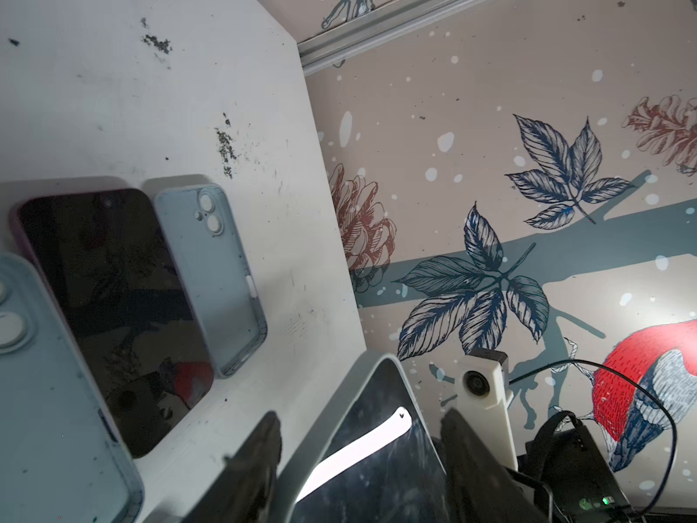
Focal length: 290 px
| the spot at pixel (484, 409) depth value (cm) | 24 |
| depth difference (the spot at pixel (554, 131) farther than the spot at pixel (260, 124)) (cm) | 11 |
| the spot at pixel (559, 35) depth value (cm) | 47 |
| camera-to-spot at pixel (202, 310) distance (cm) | 25 |
